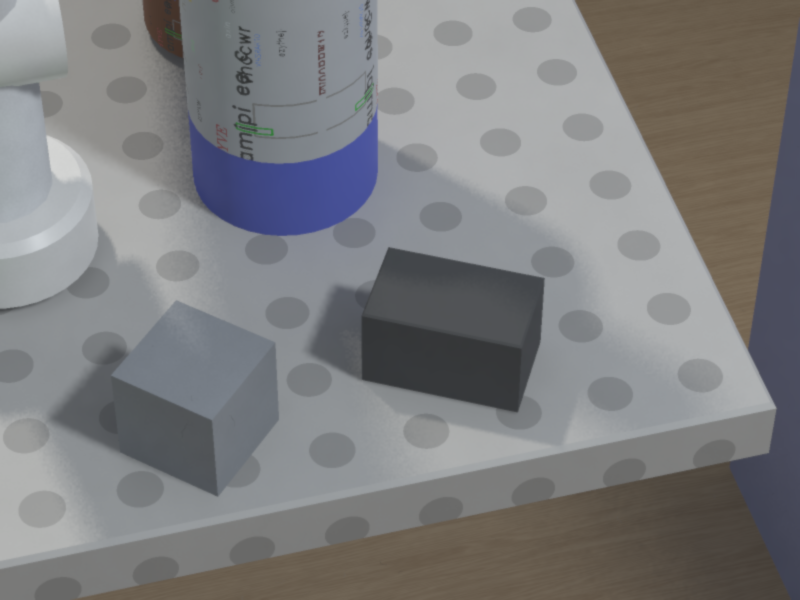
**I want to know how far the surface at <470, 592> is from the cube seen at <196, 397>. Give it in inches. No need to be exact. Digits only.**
46

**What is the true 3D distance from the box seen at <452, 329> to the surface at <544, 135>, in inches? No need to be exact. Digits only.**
6

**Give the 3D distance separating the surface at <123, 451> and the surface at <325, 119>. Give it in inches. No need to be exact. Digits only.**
6

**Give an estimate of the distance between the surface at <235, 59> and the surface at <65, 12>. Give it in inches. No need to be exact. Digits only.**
7

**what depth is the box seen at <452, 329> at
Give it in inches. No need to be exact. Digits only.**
36

